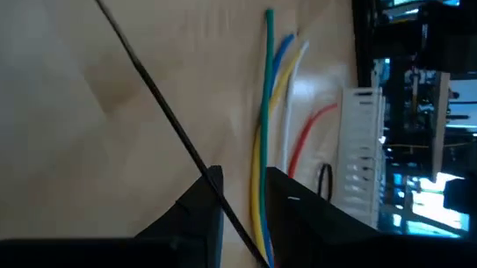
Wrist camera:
Depth aside, aligning with the thin black strip at (149, 82) needs a move of 3.6 cm to the left and 3.1 cm up.
The axial distance from the jaws to the thin black strip at (149, 82) is 2.2 cm.
